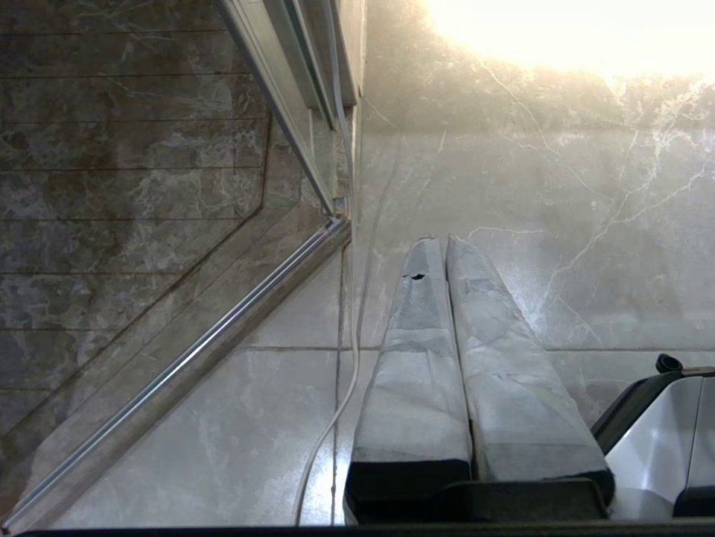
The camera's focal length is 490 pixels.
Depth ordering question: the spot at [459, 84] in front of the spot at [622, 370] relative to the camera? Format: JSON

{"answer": false}

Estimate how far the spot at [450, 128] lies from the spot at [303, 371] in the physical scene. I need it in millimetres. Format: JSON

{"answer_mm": 395}

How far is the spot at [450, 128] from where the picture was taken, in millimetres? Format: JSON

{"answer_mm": 693}

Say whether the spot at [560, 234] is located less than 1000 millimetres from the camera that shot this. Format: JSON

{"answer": true}

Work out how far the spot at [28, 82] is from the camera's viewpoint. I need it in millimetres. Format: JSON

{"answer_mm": 757}

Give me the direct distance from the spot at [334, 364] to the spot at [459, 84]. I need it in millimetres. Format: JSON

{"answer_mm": 439}

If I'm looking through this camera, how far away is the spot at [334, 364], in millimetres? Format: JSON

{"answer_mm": 633}

